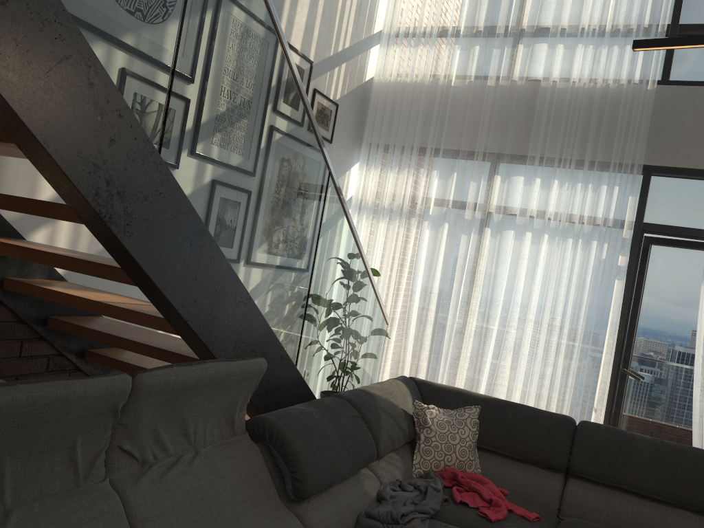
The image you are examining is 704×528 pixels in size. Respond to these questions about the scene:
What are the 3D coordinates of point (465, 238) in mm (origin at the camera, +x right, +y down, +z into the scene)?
(929, -210, 4976)

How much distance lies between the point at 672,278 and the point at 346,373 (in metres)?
2.97

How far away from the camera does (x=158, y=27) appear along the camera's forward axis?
172 centimetres

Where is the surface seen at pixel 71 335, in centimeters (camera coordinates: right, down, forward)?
(-139, 36, 302)

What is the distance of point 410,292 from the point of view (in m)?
5.25

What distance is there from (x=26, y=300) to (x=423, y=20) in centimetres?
401

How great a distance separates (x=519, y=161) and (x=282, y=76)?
10.4ft

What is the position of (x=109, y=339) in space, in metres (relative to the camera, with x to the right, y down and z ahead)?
(-1.08, 0.34, 2.71)

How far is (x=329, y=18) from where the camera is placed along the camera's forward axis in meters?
4.75

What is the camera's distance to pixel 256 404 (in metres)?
2.41

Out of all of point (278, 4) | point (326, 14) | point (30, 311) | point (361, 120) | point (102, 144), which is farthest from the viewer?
point (361, 120)

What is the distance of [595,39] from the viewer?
15.3ft

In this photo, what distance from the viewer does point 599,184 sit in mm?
4668

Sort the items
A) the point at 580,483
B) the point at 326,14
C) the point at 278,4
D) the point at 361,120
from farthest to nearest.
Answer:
the point at 361,120 > the point at 326,14 > the point at 278,4 > the point at 580,483

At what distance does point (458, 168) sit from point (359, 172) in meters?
0.89

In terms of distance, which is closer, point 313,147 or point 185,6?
point 185,6

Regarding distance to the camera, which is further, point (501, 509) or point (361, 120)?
point (361, 120)

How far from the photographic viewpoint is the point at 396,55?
17.6 ft

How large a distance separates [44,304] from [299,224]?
1.30 m

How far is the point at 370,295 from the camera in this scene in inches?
133

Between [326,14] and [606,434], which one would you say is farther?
[326,14]

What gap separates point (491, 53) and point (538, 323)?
7.45ft

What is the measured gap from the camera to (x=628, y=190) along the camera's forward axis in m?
4.63
